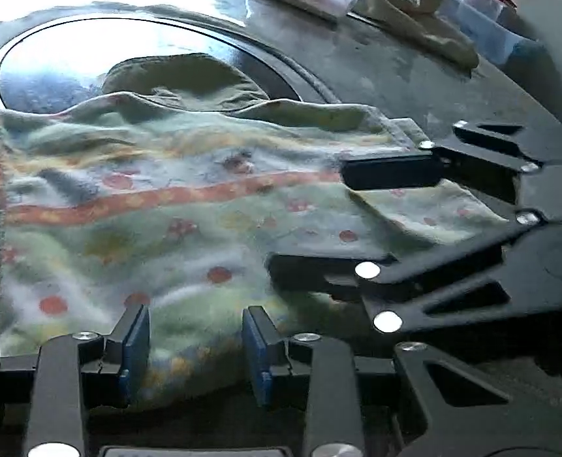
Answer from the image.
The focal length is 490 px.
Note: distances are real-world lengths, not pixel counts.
Between pixel (254, 331) and pixel (324, 352), the distance is 32 millimeters.
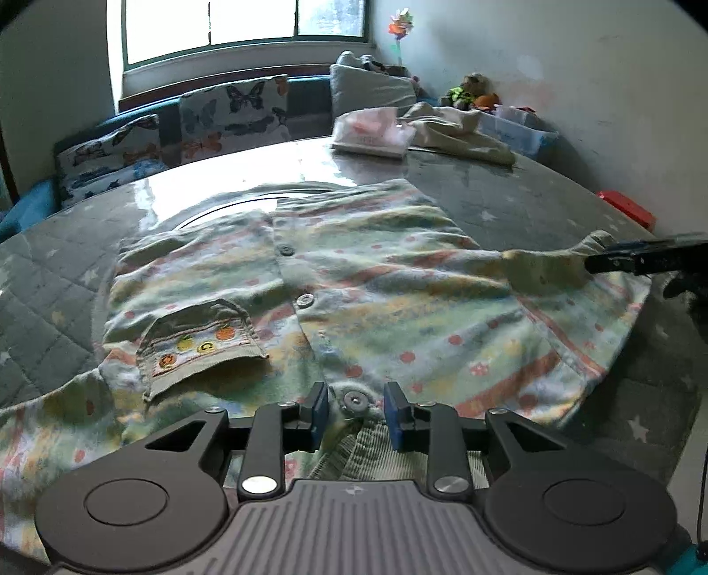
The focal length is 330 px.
Between pixel (593, 221) and pixel (320, 40), the distance is 2814 millimeters.
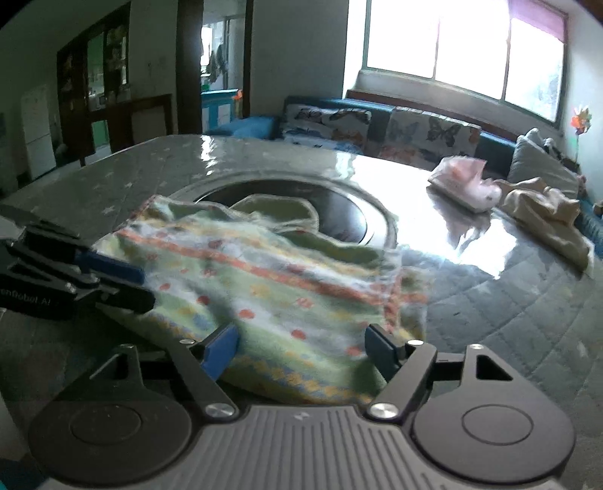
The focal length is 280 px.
Between pixel (240, 115) and pixel (150, 459), the distance is 4121 millimeters.
